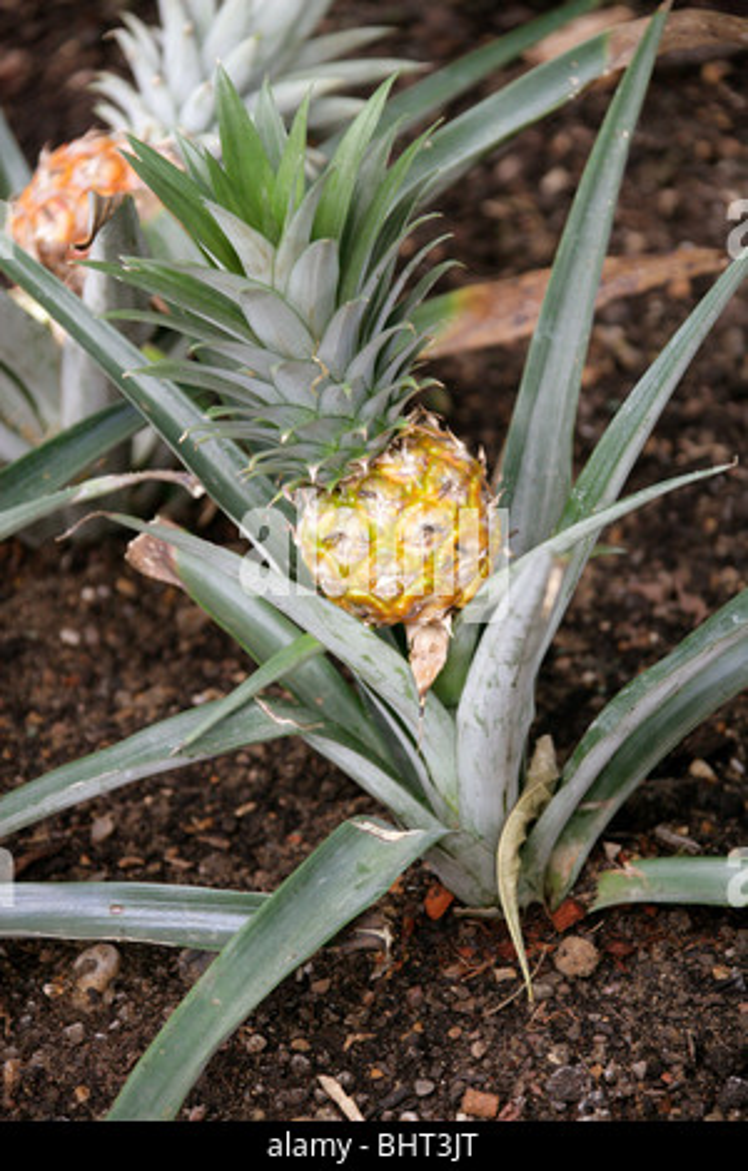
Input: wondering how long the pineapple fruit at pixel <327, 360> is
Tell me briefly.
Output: End to end, the pineapple fruit at pixel <327, 360> spans about 28.1 cm.
